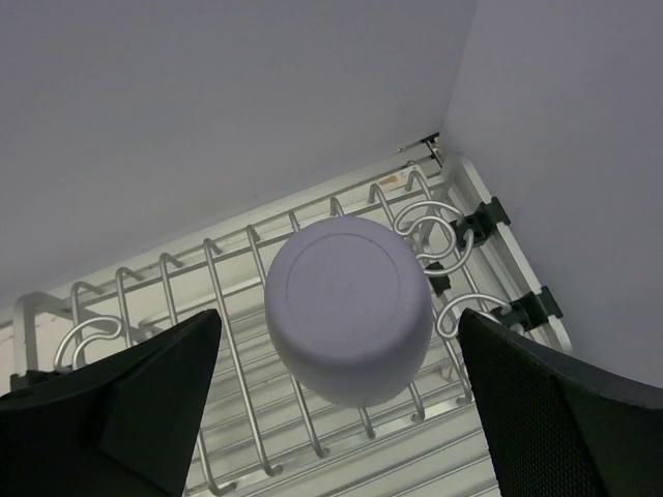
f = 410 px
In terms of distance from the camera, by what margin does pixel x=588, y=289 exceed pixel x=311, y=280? 10.4 in
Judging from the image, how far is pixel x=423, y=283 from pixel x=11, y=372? 21.7 in
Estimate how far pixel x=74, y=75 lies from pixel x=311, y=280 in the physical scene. 11.4 in
